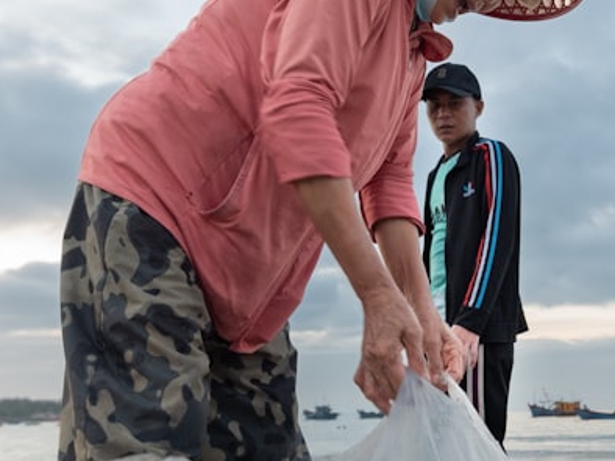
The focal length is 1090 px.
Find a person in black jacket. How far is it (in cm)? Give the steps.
Pixel: (475, 238)
Opposite edges: (453, 63), (497, 441)
Size in the image = √((497 − 453)² + (441 − 63)²) = 381 px
True size ≈ 123.1 cm
Distance from the camera = focal length × true size / size in the image = 1090 × 123.1 / 381 = 352.2 cm
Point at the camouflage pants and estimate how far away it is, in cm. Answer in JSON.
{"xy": [167, 364], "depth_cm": 145.8}
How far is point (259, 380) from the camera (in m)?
1.798
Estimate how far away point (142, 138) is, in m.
1.557
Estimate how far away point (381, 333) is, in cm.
149.0
